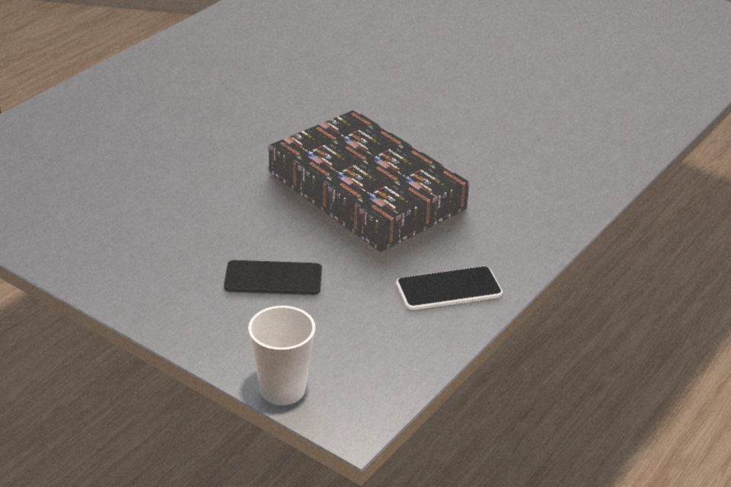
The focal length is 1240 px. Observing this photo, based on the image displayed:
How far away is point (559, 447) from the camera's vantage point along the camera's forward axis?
2.749m

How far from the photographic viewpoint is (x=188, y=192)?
6.706ft

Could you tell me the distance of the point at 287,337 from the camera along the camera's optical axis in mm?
1666

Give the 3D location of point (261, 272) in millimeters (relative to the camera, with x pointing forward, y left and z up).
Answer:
(1865, 156, -44)

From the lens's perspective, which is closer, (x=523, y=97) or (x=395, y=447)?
(x=395, y=447)

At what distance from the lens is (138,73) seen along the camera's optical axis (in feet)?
7.724

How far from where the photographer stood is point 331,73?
2.377 m

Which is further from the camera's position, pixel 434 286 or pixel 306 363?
pixel 434 286

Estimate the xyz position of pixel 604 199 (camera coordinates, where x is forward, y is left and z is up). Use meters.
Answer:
(2.063, -0.399, 0.073)

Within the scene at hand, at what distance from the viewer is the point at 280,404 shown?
1.652m

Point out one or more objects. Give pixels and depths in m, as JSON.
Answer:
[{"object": "box", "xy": [368, 179], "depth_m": 1.993}]

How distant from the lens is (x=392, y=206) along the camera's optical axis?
76.12 inches

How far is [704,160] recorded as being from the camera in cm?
371.1

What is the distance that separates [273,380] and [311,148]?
1.821ft

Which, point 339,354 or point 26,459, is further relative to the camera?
point 26,459

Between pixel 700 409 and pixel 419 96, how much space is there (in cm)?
108.6

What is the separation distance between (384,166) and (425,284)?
259 mm

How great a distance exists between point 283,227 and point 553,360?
1204 mm
